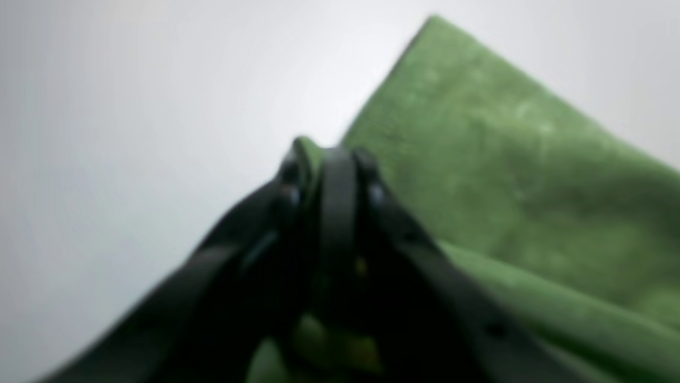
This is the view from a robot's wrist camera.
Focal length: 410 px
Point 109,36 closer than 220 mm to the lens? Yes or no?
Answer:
Yes.
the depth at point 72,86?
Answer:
114 mm.
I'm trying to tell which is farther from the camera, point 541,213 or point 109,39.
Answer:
Point 541,213.
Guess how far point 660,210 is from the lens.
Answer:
146 mm.
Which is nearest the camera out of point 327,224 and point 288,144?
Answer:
Point 327,224.
